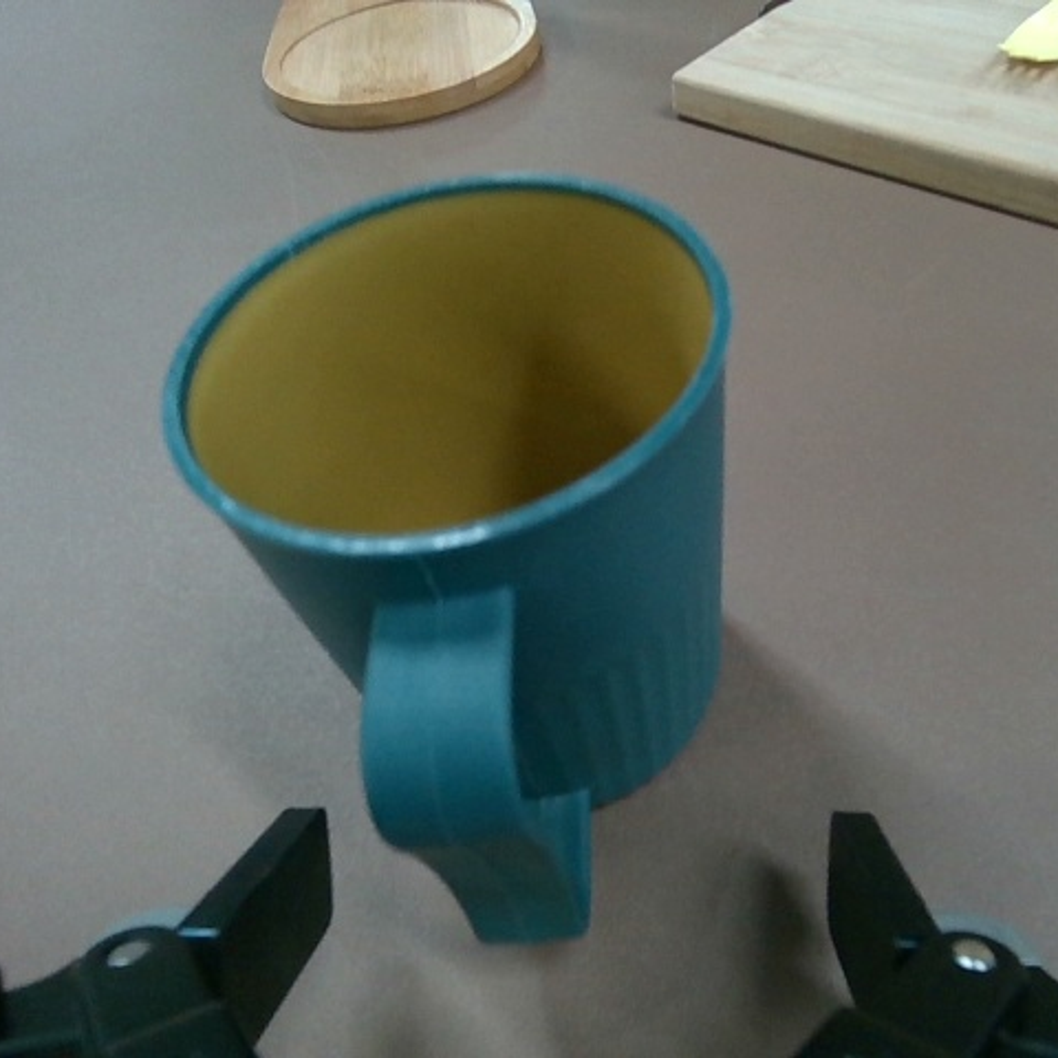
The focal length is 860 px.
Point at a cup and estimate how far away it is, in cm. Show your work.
Location: (446, 408)
Endpoints: (359, 205), (668, 762)
Size in pixels = √((668 - 359)² + (762 - 205)²) = 637 px
Actual size ≈ 11.5 cm
Distance from the camera = focal length · actual size / size in pixels = 860 · 11.5 / 637 = 15.5 cm
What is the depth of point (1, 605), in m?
0.227
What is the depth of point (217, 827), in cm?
18.1
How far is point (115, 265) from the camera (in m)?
0.332
